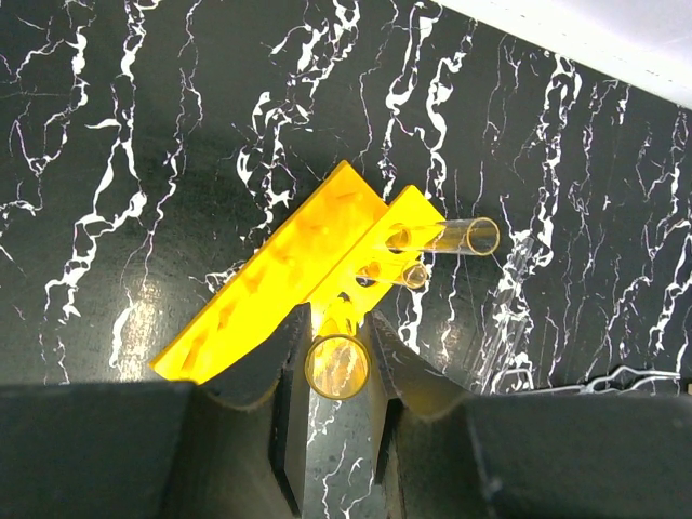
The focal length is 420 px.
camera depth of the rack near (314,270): 297 millimetres
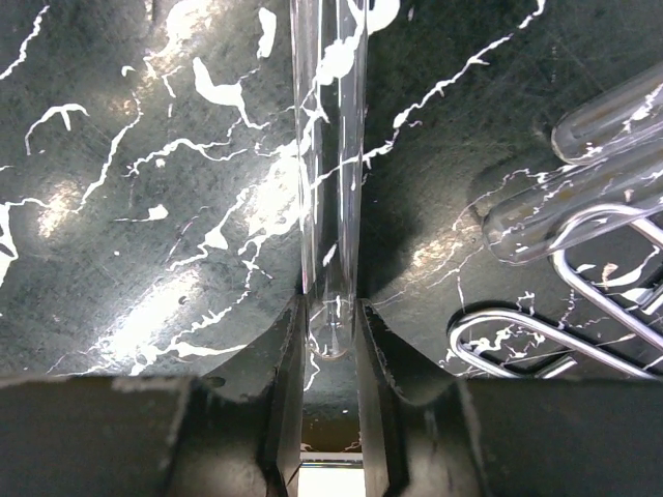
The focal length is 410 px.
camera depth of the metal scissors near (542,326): 147 millimetres
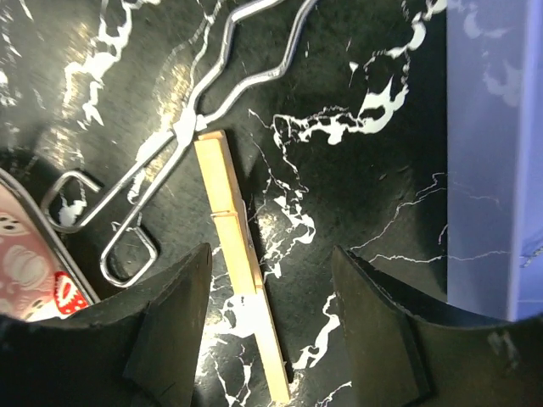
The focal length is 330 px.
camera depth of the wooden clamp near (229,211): 170 millimetres
